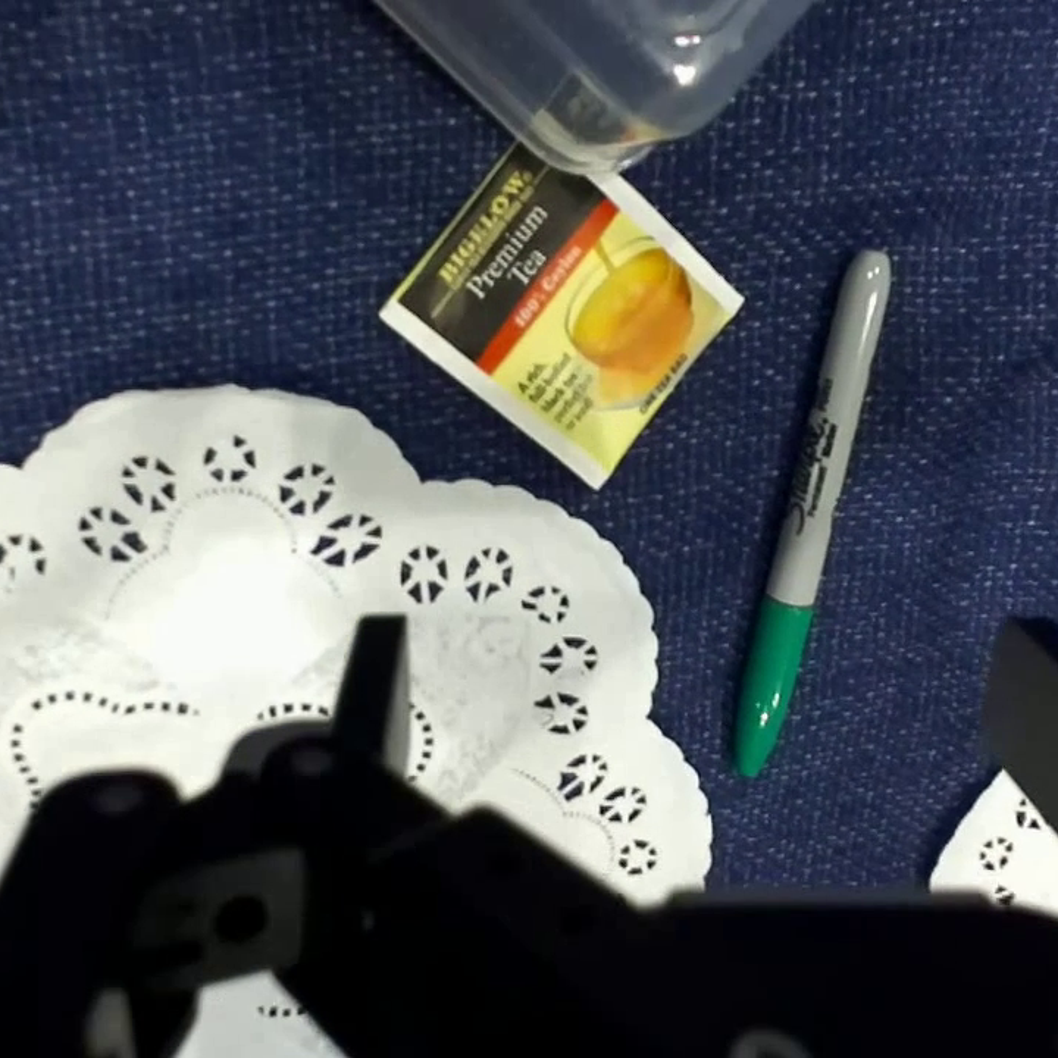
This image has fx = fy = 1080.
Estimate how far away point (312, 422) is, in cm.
23.3
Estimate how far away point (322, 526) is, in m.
0.24
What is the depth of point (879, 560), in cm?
27.1
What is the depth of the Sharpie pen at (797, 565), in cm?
26.3
